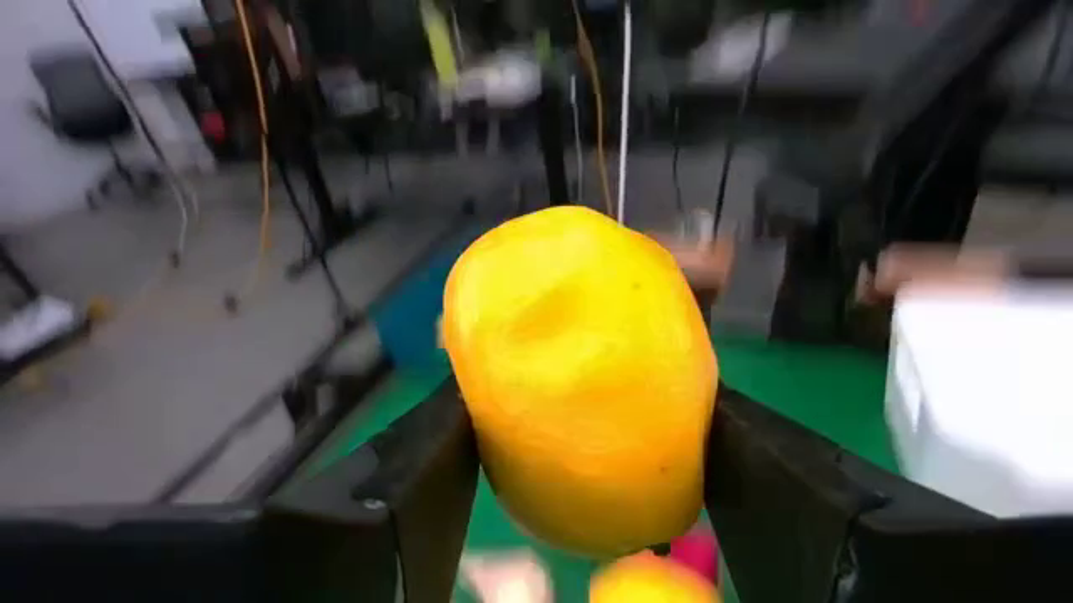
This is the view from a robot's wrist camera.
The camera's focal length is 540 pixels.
### Along whichever side is longest, how long is the lemon at (x=577, y=377), in cm?
5.7

### Quick one: depth of the lemon at (x=577, y=377), in cm?
8.0

### Test: the lemon at (x=577, y=377) width greater than 9 centimetres?
No

